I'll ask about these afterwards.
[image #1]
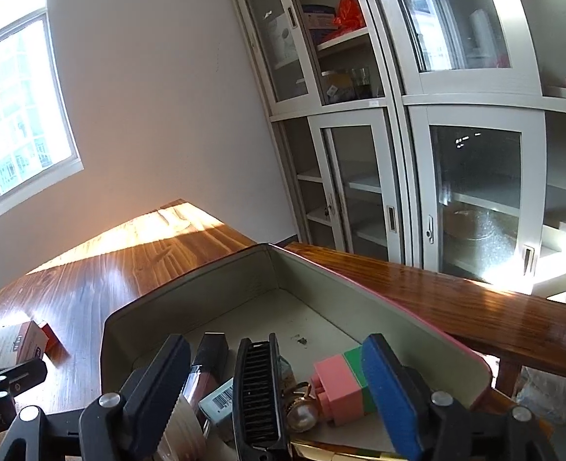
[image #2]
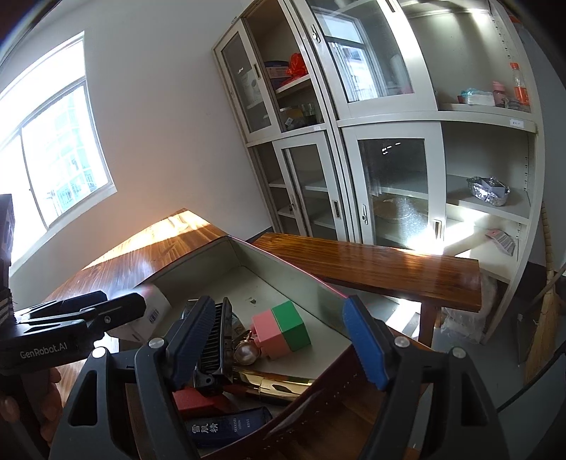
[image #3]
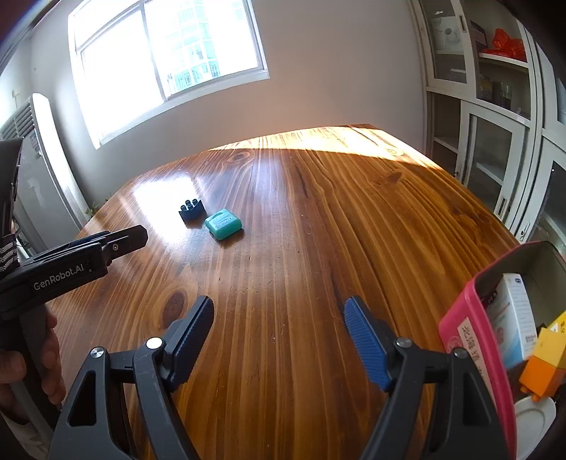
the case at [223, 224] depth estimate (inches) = 11
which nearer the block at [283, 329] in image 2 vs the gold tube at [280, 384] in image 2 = gold tube
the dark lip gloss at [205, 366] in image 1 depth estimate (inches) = 8
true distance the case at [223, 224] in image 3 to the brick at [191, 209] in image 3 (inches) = 4
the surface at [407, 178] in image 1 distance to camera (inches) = 36
